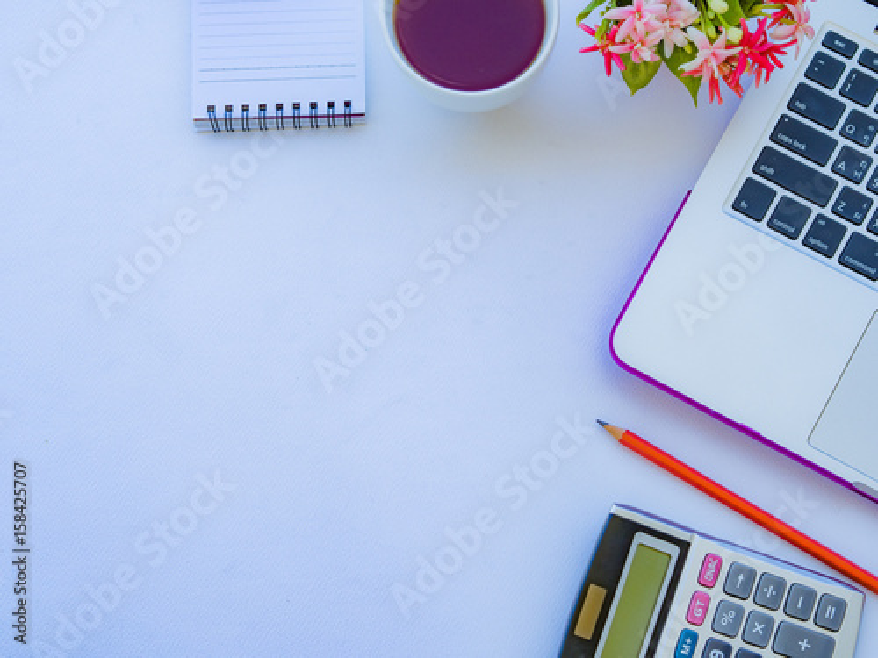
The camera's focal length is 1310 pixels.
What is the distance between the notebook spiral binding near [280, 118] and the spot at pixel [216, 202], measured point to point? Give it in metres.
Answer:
0.055 m
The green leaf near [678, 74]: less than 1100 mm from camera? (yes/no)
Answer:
yes
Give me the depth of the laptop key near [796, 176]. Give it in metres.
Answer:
0.630 m
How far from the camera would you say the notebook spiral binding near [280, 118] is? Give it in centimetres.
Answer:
66.8 cm
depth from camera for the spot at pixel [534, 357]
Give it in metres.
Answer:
0.666 m
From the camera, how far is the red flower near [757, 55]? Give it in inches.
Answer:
22.8 in
